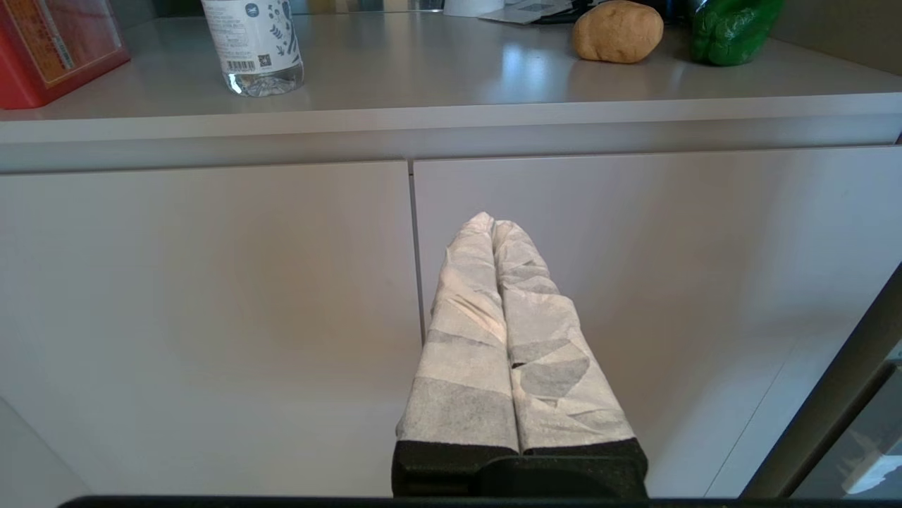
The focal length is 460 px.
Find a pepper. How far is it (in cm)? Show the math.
Location: (734, 22)
Edges: (693, 33), (769, 33)
Span in the image = 769 − 693 = 76 px
True span ≈ 7.2 cm
Distance from the camera = focal length × true span ÷ span in the image = 460 × 7.2 ÷ 76 = 43.6 cm
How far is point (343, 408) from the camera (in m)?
0.587
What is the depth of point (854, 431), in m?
0.648
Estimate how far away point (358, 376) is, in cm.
54.7
